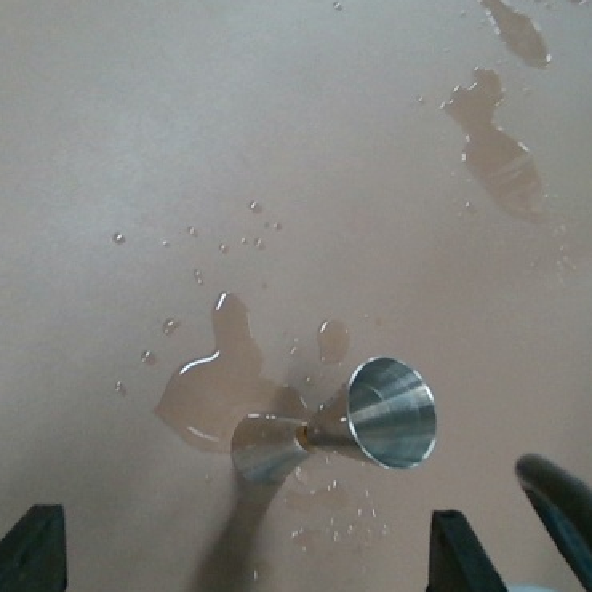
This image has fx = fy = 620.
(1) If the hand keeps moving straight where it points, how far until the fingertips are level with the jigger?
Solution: ~4.6 inches
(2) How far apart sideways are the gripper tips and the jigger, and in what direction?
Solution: 2.1 inches to the right
